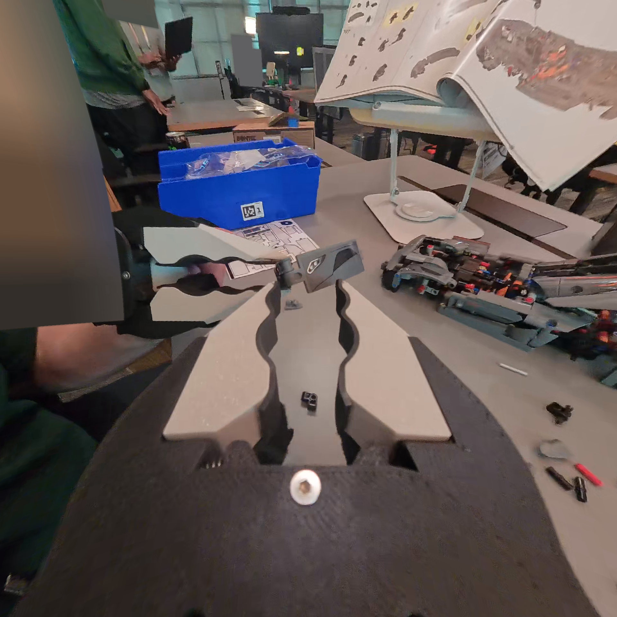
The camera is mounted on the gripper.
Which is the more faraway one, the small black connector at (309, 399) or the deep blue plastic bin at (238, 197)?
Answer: The deep blue plastic bin
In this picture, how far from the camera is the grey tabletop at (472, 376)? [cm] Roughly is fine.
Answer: ~26 cm
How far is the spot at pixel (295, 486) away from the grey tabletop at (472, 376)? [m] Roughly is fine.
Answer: ~0.27 m
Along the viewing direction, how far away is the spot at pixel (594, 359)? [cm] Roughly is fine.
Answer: ~27 cm
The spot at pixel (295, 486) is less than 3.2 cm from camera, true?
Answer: No
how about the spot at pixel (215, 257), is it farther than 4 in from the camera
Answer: Yes
